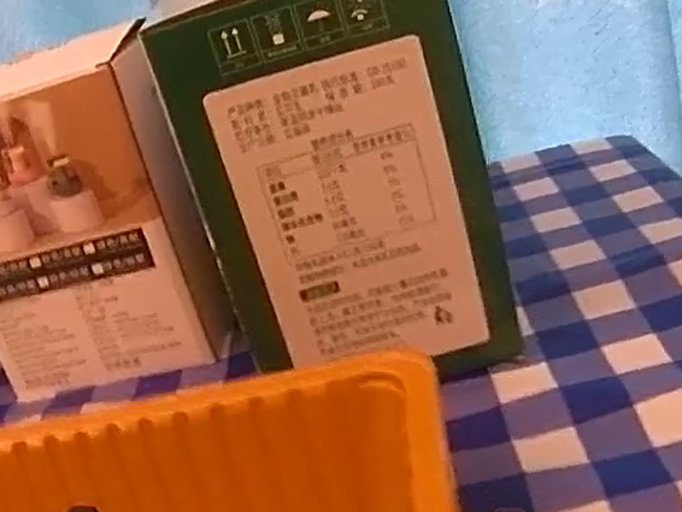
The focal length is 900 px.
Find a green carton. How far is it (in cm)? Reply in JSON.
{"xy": [307, 71], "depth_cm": 36.4}
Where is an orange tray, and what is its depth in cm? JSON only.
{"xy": [287, 511], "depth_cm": 35.9}
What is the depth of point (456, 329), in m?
0.420
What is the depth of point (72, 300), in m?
0.505
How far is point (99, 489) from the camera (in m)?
0.364
